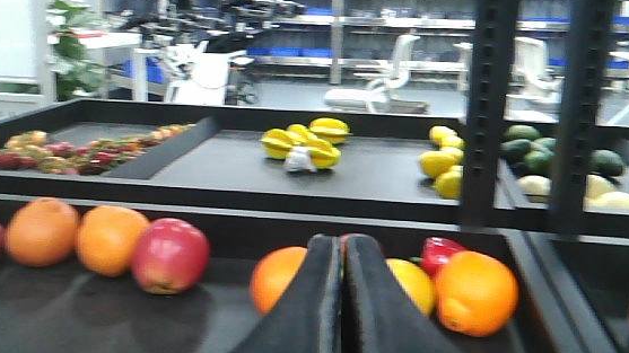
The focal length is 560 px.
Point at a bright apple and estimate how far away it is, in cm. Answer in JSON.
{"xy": [169, 262], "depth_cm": 68.9}
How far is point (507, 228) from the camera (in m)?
0.876
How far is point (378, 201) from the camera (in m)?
0.893
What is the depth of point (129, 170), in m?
1.121
